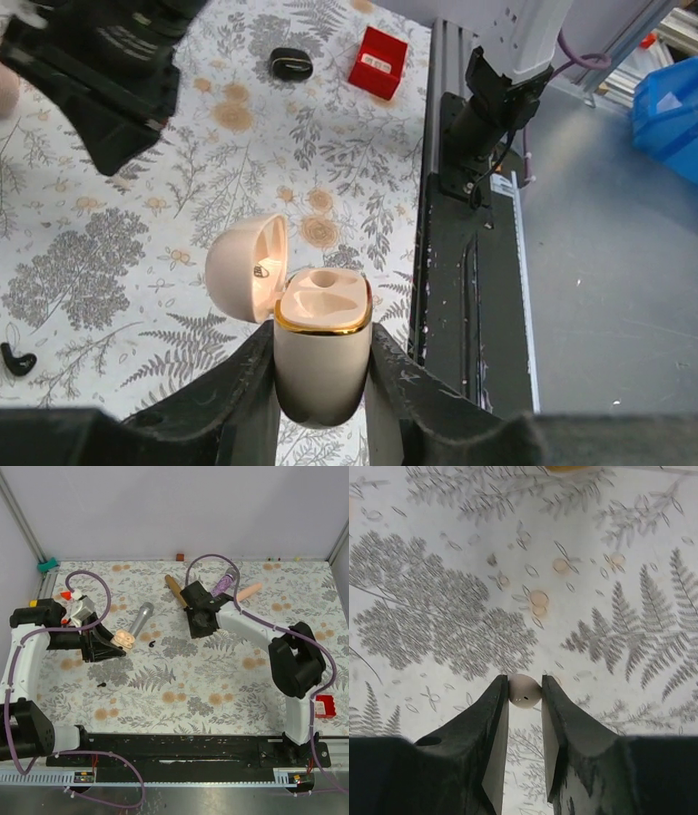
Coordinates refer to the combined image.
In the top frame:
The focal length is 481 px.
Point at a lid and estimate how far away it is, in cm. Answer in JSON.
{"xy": [245, 268], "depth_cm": 10.5}
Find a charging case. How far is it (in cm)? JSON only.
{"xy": [323, 318], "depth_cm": 10.6}
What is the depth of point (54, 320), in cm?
36.8
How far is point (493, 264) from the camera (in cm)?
55.1
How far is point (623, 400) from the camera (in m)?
0.513
